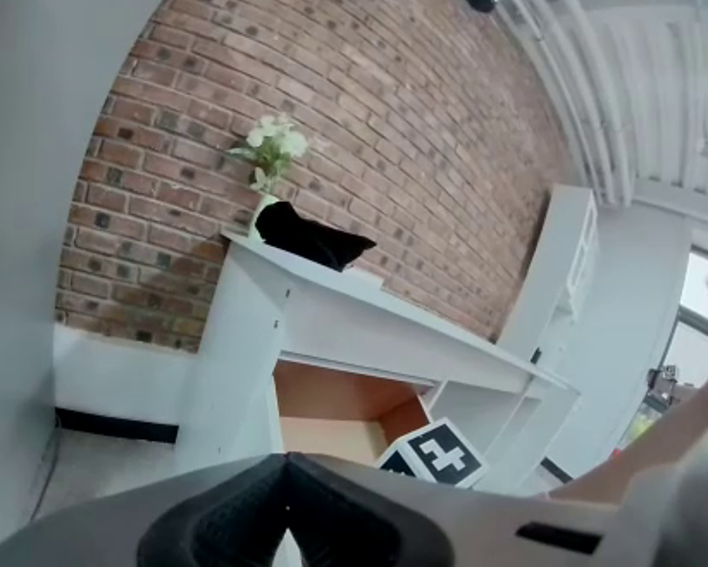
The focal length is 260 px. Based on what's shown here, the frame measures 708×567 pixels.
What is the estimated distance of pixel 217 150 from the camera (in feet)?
1.98

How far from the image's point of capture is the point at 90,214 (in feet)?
1.45

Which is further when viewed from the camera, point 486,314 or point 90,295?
point 486,314

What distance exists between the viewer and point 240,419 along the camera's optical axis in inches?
9.84

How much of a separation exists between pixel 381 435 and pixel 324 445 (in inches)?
5.39

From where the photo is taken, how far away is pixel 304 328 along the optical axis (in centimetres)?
24.5

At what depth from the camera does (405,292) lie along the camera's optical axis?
1135mm

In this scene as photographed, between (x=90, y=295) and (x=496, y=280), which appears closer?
(x=90, y=295)

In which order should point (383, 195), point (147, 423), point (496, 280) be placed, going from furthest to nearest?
point (496, 280), point (383, 195), point (147, 423)

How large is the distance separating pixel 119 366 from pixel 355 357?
70.3 centimetres

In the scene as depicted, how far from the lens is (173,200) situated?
0.56m

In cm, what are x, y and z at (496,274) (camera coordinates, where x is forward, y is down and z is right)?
(157.5, -7.3, 86.7)

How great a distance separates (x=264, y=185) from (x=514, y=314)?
1719mm

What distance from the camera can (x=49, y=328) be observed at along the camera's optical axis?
0.35m

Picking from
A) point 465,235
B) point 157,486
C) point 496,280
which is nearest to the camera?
point 157,486

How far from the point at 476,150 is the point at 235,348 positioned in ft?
4.42

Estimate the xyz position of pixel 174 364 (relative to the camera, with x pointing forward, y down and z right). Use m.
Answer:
(0.612, 0.225, -0.517)

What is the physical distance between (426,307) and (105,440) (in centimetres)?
139.1

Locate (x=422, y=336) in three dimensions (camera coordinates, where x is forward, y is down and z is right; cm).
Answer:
(33.1, 6.5, 8.9)

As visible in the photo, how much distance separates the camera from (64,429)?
15.51 inches

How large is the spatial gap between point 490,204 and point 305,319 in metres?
1.41

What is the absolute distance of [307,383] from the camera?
311 millimetres
